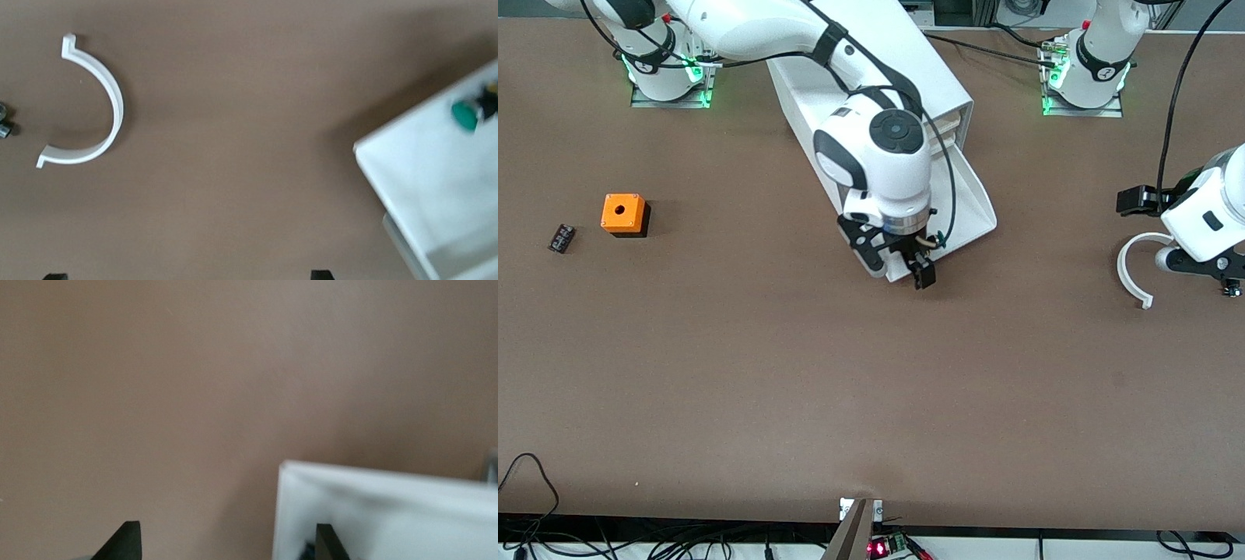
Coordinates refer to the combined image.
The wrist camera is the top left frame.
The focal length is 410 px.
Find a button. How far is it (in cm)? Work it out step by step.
Pixel: (465, 114)
Edges: (454, 102), (475, 126)
Apparent size = sqrt((475 - 454)^2 + (126 - 102)^2) = 32 px
Actual size: about 3.5 cm
Depth = focal length * actual size / apparent size = 410 * 3.5 / 32 = 44.8 cm
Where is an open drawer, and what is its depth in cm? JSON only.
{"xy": [447, 176], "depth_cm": 51.4}
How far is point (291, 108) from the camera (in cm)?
54.4
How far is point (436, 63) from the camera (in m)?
0.52
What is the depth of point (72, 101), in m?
0.54
